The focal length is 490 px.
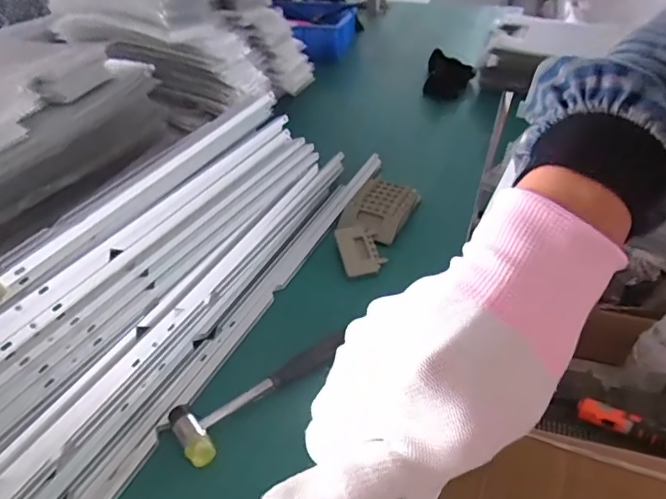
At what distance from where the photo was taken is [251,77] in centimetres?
94.0

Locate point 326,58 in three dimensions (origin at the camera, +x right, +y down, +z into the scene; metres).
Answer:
(-0.016, -0.519, 1.331)

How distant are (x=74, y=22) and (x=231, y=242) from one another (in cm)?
59.6

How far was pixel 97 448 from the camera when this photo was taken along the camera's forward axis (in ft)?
1.53

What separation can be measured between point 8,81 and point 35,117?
65 millimetres

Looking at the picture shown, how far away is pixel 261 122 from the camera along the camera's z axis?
29.38 inches

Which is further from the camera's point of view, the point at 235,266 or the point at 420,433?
the point at 235,266

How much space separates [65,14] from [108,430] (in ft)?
2.67

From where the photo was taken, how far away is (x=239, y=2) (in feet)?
3.17

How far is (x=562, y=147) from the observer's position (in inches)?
9.06

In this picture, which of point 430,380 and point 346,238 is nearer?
point 430,380

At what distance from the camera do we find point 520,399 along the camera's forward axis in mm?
165

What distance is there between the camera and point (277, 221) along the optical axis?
706 millimetres

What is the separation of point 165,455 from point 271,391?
0.11 meters

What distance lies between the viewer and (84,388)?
468 millimetres

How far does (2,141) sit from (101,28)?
1.268 feet

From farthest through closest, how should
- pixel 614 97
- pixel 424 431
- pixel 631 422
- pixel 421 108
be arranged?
pixel 421 108, pixel 631 422, pixel 614 97, pixel 424 431

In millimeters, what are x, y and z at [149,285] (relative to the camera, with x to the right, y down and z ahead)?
(-195, 39, 535)

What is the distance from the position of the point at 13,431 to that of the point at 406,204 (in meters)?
0.52

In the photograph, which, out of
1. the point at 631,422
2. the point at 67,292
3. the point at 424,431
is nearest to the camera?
the point at 424,431

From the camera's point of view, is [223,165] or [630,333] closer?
[223,165]

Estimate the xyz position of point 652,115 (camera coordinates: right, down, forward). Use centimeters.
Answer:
(13.5, -5.7, 19.9)

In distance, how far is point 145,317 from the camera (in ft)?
1.72
